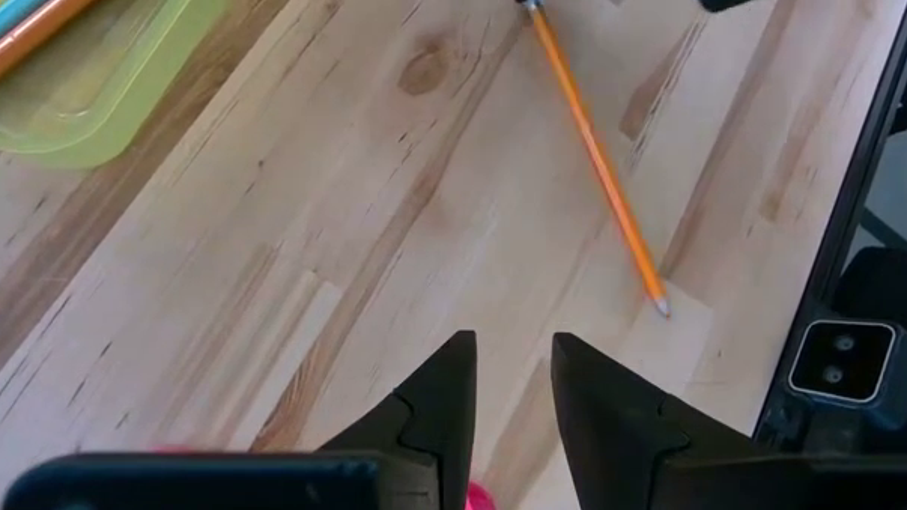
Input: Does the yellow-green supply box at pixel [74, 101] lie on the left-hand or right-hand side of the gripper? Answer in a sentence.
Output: Relative to the end effector, the yellow-green supply box falls on the left.
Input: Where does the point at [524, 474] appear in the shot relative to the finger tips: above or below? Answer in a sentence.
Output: In the shot, the point at [524, 474] is below the finger tips.
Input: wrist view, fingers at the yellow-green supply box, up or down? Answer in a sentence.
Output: To be aimed dead at the yellow-green supply box, I should move in my camera view up.
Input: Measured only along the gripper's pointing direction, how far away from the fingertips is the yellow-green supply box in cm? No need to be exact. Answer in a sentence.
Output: Only counting the approach direction, the yellow-green supply box is forward of the fingertip plane by 10cm.
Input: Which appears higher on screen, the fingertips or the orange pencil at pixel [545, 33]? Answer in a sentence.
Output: In the picture, the orange pencil at pixel [545, 33] appears higher than the fingertips.
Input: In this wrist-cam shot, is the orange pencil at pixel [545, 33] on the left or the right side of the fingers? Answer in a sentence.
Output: To reach the orange pencil at pixel [545, 33], the hand has to go right.
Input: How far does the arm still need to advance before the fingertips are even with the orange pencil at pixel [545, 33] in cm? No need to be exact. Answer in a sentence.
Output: The forward distance from the fingertips along the gripper's axis to the orange pencil at pixel [545, 33] is 18cm.
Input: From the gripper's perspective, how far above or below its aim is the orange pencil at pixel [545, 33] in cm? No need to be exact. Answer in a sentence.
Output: The up/down offset of the orange pencil at pixel [545, 33] from the tool axis, in the tool frame, is 9cm up.
